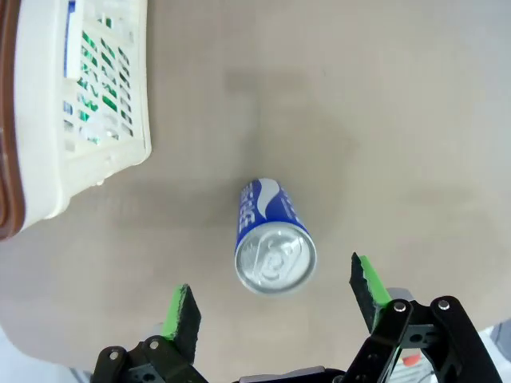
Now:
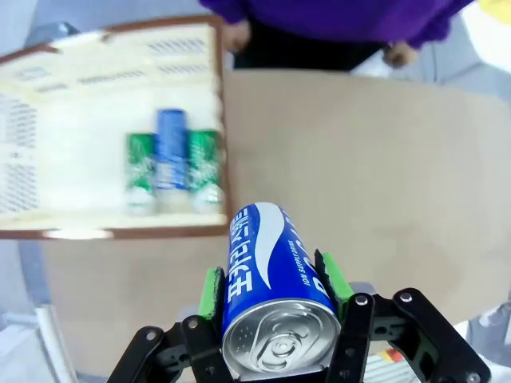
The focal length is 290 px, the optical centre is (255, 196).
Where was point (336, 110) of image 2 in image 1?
out of view
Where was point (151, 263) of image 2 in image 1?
[57, 229]
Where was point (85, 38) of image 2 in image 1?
out of view
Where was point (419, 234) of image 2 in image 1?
[472, 201]
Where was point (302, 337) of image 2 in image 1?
moved
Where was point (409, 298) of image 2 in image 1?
on the gripper
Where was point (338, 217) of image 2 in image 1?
[346, 162]
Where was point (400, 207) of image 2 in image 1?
[450, 153]
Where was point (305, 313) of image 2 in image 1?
moved
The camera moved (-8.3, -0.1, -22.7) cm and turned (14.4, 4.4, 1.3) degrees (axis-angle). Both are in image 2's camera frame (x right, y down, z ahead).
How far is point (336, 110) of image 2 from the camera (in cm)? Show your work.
Match in image 1: out of view, so can't triangulate
Depth by eye ~ 52.0 cm
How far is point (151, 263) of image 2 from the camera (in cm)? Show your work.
Match in image 1: (57, 229)
Lens distortion: too large to triangulate
Depth by eye ~ 49.3 cm
